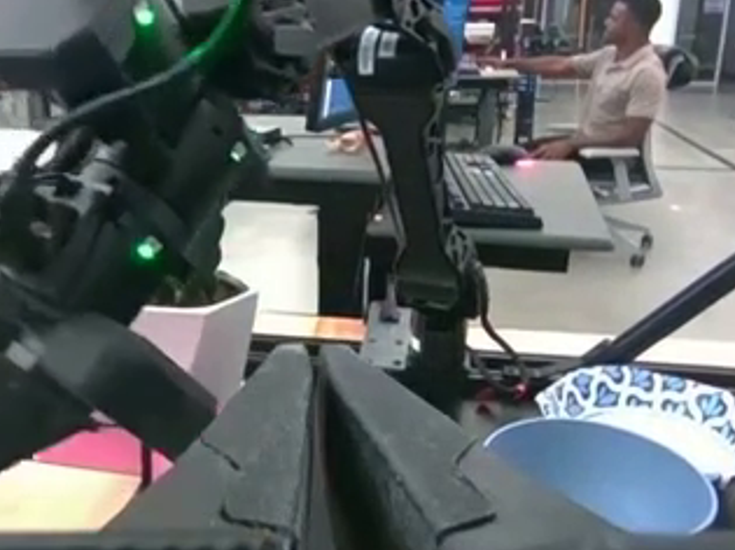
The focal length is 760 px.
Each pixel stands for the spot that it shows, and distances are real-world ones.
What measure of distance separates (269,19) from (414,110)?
0.28 meters

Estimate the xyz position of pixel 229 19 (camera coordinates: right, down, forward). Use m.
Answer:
(-0.058, -0.108, 0.309)

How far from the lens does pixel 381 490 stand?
0.245 ft

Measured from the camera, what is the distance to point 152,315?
0.63 meters

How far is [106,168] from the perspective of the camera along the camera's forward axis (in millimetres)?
293

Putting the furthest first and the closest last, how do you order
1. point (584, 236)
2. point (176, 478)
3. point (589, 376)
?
point (584, 236)
point (589, 376)
point (176, 478)

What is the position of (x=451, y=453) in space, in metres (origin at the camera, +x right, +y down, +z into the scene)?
(0.008, 0.017, 0.075)

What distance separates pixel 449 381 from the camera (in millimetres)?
810

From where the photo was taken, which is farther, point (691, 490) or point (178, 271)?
point (691, 490)

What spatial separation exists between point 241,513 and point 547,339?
0.90 meters

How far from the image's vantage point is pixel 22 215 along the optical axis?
25.9 cm

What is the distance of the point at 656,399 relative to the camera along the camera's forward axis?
76.5 centimetres

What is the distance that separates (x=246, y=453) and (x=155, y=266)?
25.0 centimetres

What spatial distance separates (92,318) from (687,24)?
5.19m

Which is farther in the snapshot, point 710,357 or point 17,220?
point 710,357

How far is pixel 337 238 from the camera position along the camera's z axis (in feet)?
3.98

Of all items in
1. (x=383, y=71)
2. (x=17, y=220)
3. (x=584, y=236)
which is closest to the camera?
(x=17, y=220)

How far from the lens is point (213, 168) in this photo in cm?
32.1

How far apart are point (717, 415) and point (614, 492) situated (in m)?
0.18

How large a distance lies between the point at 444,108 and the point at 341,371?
0.53 m

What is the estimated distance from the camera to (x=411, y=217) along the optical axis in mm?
691

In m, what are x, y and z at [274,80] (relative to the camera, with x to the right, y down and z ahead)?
(-0.042, -0.086, 0.329)
